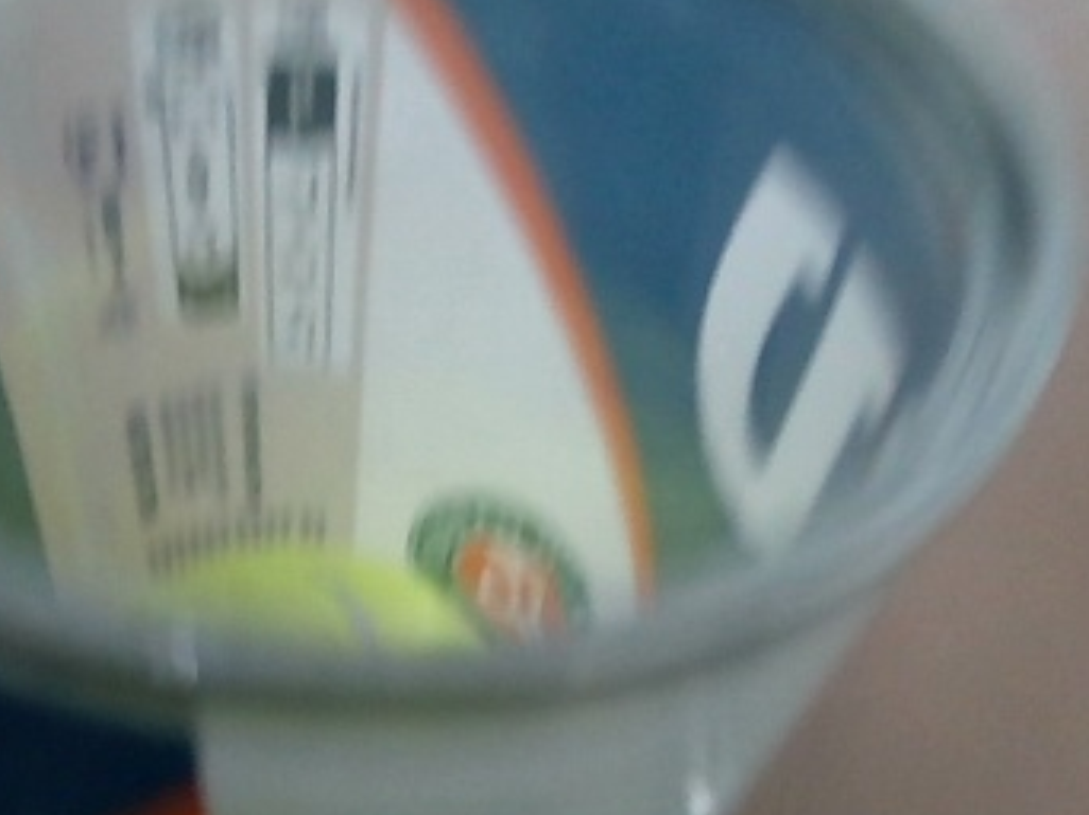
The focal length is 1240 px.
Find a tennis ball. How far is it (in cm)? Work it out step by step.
Pixel: (316, 596)
Edges: (179, 573), (471, 622)
Size in pixels = √((471 − 179)² + (622 − 573)²) = 296 px
Real size ≈ 5.3 cm
Depth = focal length × real size / size in pixels = 1240 × 5.3 / 296 = 22.2 cm
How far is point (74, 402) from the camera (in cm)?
19.3
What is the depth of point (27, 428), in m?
0.188
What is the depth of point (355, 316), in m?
0.202
